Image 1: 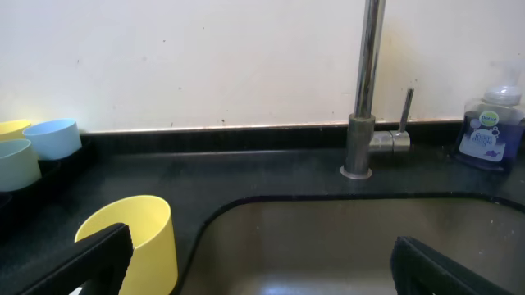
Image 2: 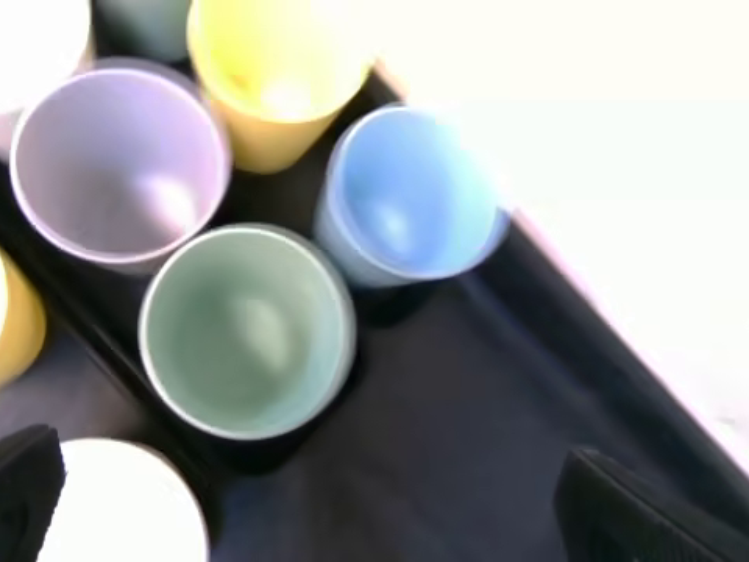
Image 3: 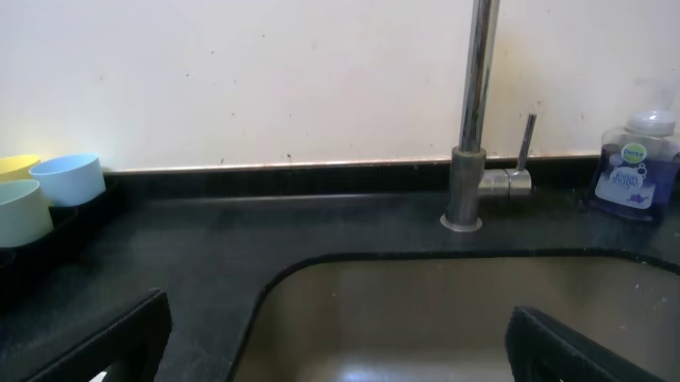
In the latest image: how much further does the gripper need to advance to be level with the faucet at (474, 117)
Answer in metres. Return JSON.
{"result_m": 0.292}
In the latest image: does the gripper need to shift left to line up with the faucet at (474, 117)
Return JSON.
{"result": false}
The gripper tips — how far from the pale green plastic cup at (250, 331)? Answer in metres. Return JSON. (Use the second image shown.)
{"result_m": 0.171}
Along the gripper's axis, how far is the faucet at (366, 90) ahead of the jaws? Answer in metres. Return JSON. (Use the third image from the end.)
{"result_m": 0.292}
